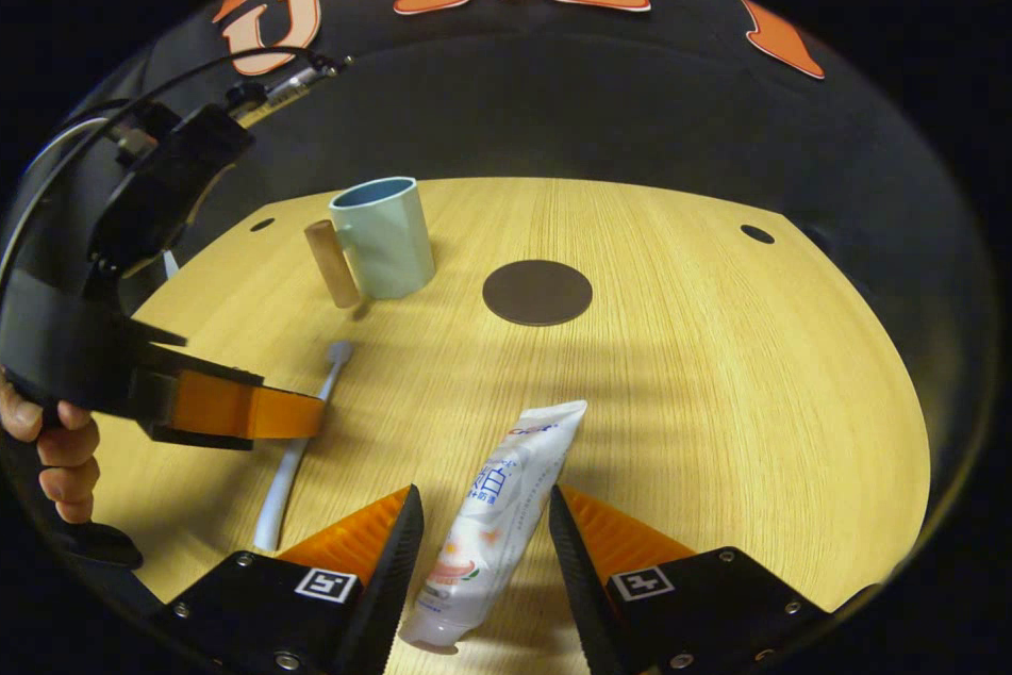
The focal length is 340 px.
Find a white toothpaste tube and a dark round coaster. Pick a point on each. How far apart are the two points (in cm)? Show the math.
White toothpaste tube: at (508, 496), depth: about 13.4 cm
Dark round coaster: at (536, 292), depth: about 28.7 cm
Gap in the image plane: about 13.1 cm
Depth gap = 28.7 - 13.4 = 15.3 cm
Distance = sqrt(gap in the image plane^2 + depth gap^2) = sqrt(13.1^2 + 15.3^2) = 20.1 cm
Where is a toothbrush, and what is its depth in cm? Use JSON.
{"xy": [277, 499], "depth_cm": 16.5}
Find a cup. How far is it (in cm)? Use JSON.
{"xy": [371, 239], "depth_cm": 24.8}
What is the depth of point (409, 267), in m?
0.282
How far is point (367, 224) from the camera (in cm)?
23.5
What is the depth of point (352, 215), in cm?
22.8
